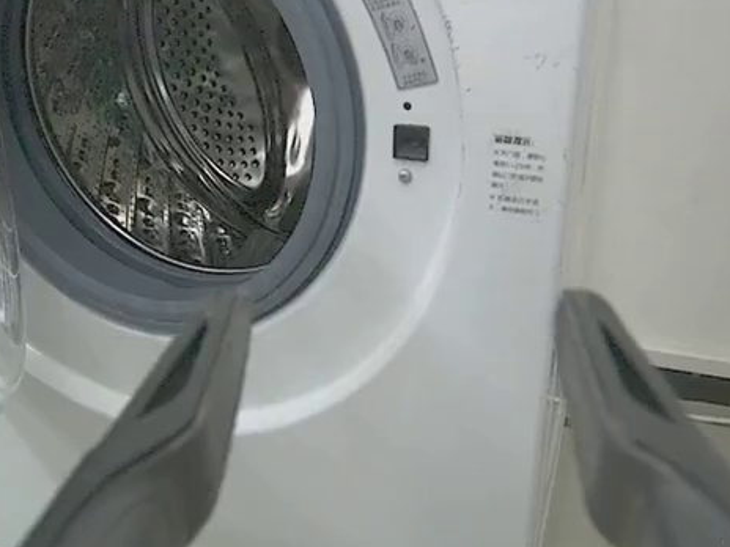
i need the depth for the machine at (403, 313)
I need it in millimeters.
510 mm

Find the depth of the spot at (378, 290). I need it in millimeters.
514 mm

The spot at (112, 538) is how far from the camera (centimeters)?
7.3 cm

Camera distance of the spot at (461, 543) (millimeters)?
556 mm

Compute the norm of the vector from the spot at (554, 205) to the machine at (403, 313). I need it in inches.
5.1 in

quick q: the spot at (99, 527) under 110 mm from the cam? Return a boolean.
true

